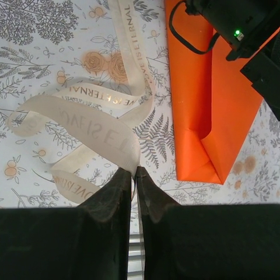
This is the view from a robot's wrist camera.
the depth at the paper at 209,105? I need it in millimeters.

About 360 mm.

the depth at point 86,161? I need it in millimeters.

About 323 mm.

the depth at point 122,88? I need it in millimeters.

About 338 mm.

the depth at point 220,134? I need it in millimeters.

About 391 mm.

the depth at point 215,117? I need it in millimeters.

About 379 mm.

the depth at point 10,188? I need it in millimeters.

About 278 mm.

